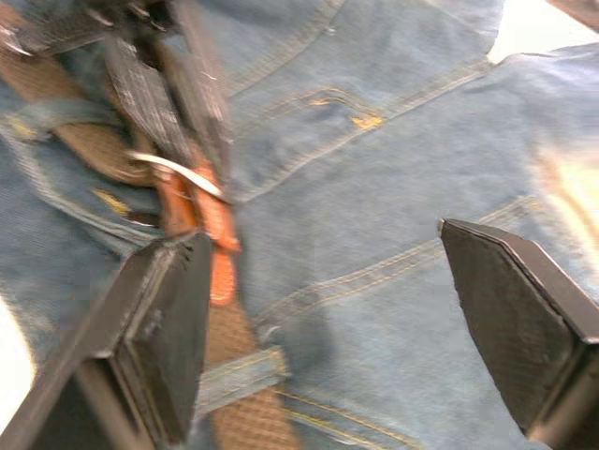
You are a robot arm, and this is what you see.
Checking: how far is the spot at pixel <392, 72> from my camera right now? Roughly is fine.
It's 11 in away.

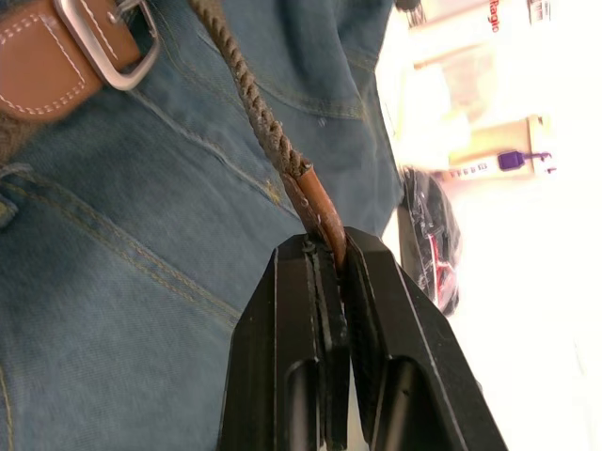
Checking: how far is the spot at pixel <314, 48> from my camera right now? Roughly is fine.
It's 11 in away.

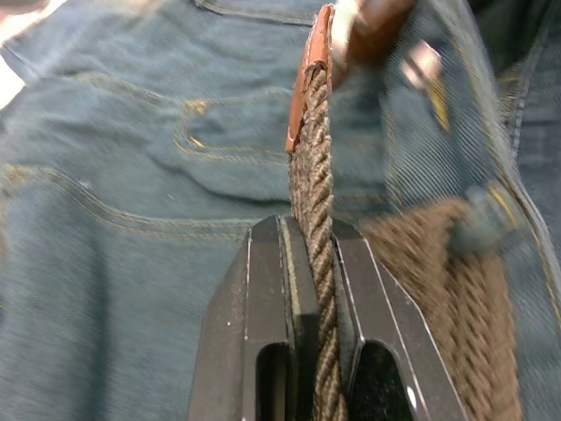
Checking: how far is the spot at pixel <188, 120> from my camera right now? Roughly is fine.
It's 9 in away.

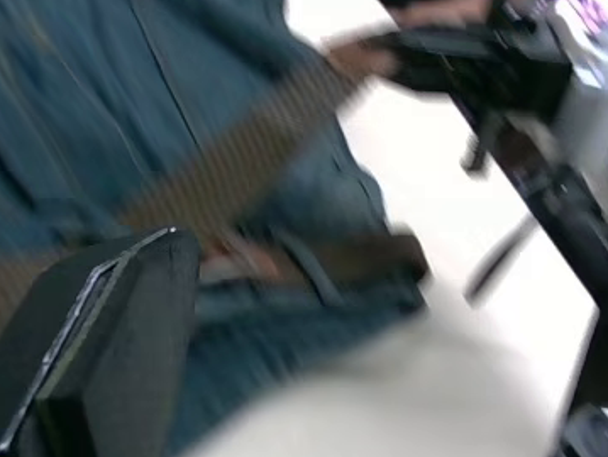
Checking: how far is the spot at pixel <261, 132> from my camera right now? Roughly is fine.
It's 12 in away.

